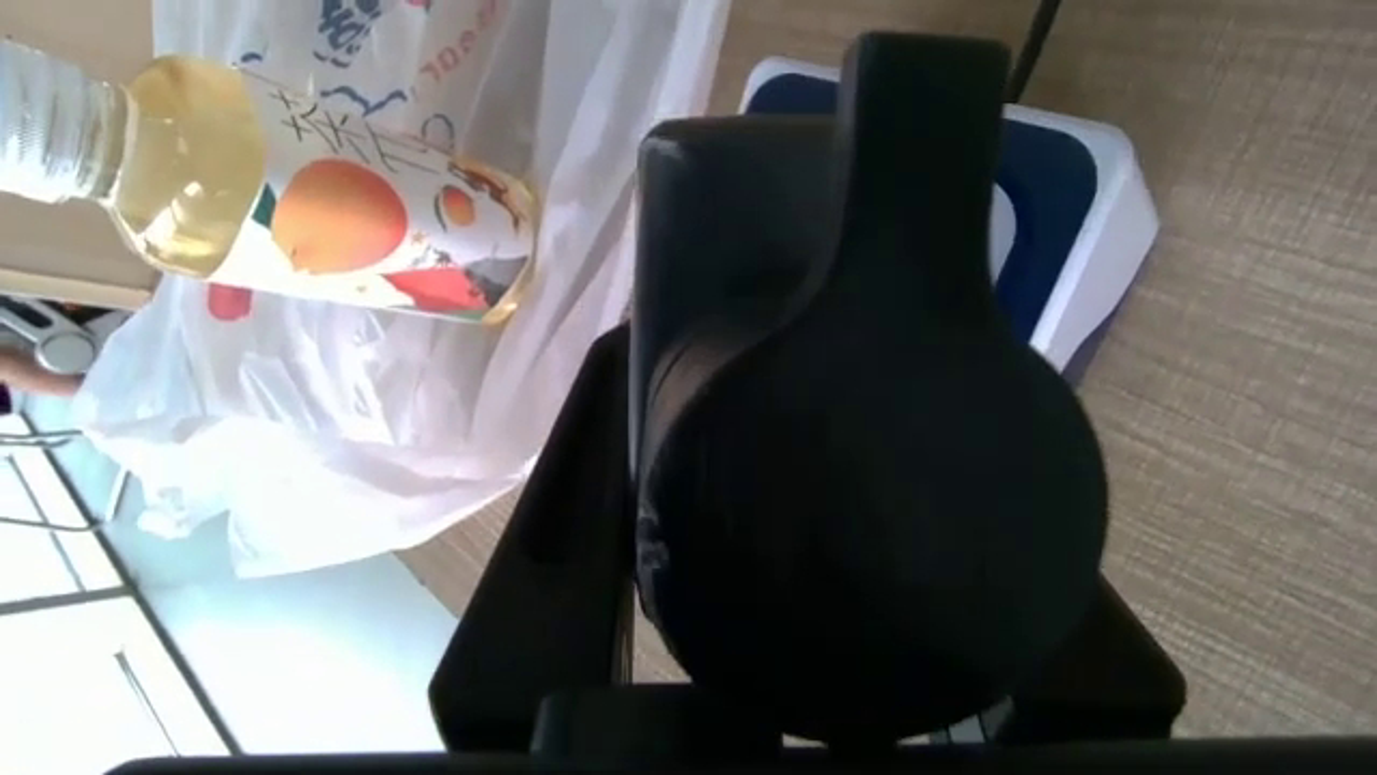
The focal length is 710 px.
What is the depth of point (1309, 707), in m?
0.153
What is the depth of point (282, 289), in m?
0.251
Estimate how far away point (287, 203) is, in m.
0.227
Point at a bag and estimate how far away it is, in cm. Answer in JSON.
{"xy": [332, 420], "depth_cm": 27.9}
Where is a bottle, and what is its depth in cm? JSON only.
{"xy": [265, 194], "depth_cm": 22.2}
